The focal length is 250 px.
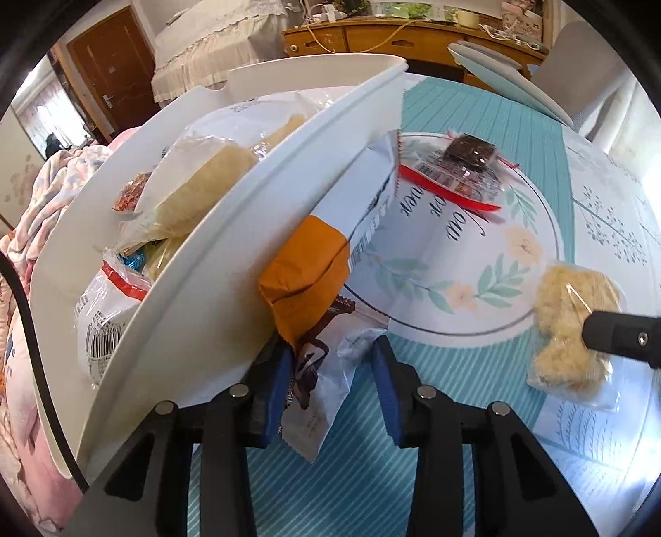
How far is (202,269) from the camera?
0.234ft

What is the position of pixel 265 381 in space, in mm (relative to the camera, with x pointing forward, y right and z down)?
(83, -23, 36)

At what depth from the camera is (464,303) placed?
0.129m

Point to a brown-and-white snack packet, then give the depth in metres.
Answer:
(322, 384), 0.105 metres

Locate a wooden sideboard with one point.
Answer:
(372,37)

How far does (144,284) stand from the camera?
0.103 metres

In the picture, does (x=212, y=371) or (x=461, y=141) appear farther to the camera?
(x=461, y=141)

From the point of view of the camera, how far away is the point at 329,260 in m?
0.100

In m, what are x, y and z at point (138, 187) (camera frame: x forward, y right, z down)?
(0.157, -0.159, -0.077)

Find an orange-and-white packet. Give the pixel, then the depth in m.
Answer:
(322, 247), 0.099 m

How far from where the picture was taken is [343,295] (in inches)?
5.73

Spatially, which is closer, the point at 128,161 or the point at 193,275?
the point at 193,275

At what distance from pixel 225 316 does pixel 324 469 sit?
3.55 inches

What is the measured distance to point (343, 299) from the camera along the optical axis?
5.33 inches

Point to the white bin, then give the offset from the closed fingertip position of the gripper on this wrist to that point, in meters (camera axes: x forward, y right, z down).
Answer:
(288, 165), offset (-0.046, -0.014, -0.076)

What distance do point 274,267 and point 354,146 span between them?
0.252 ft

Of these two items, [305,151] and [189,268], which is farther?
[305,151]

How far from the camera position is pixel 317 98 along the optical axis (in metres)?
0.120

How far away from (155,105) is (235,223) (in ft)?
11.889

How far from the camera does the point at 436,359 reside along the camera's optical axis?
0.390 ft

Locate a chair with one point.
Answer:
(578,54)

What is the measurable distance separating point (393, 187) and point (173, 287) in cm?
12.5
